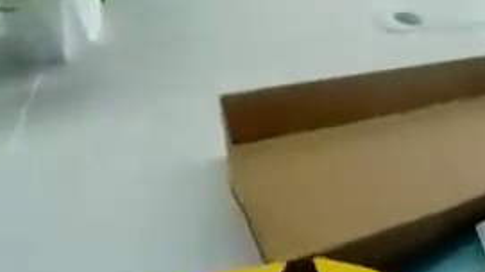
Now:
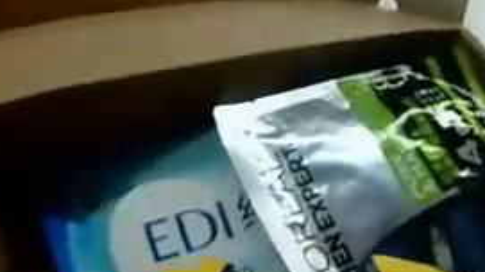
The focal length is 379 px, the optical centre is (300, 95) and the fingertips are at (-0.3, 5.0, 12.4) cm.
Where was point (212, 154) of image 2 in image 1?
[470, 259]
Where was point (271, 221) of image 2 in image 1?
out of view
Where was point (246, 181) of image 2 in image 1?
out of view
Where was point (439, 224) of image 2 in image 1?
out of view
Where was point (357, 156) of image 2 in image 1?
out of view
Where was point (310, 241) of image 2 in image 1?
out of view
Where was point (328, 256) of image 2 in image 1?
out of view
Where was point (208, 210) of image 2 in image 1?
out of view
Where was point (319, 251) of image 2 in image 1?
out of view
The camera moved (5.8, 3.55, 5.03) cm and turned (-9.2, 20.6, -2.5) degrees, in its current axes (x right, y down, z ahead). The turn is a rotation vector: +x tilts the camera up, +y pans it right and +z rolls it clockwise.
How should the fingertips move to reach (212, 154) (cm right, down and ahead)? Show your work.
In image 1: (470, 259)
Lens distortion: too large to triangulate
Depth by eye ≈ 16.3 cm
Right of the camera = (x - centre x) · depth / focal length = (212 - 300) · 16.3 / 379 = -3.8 cm
Down from the camera = (y - centre y) · depth / focal length = (154 - 95) · 16.3 / 379 = 2.5 cm
Offset = (right, down, depth) - fingertips = (-3.8, 2.5, 16.3) - (-0.3, 5.0, 12.4) = (-3.5, -2.5, 3.9) cm
Between the fingers? no
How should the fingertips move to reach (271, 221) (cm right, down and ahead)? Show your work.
In image 1: out of view, so can't triangulate
Depth by eye ≈ 13.7 cm
Right of the camera ≈ -1.1 cm
Down from the camera ≈ 4.7 cm
Offset = (right, down, depth) - fingertips = (-1.1, 4.7, 13.7) - (-0.3, 5.0, 12.4) = (-0.8, -0.3, 1.3) cm
Between the fingers? maybe
